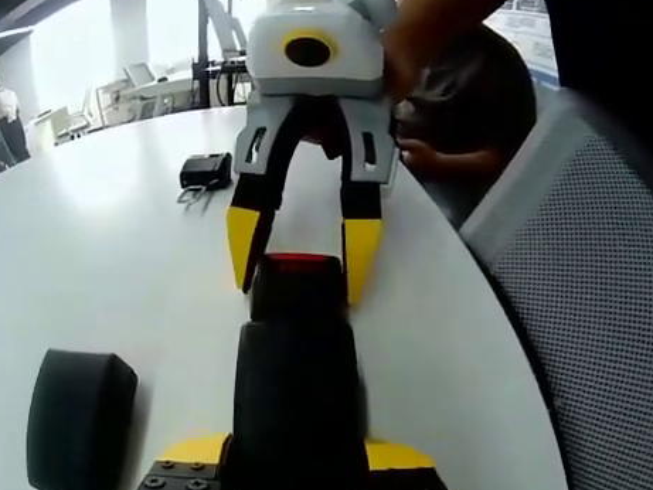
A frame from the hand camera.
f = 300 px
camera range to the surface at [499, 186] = 238 millimeters
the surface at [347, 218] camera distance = 165 millimeters
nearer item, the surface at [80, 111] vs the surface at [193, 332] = the surface at [193, 332]
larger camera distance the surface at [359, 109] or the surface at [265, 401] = the surface at [359, 109]
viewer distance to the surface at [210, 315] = 158 millimeters
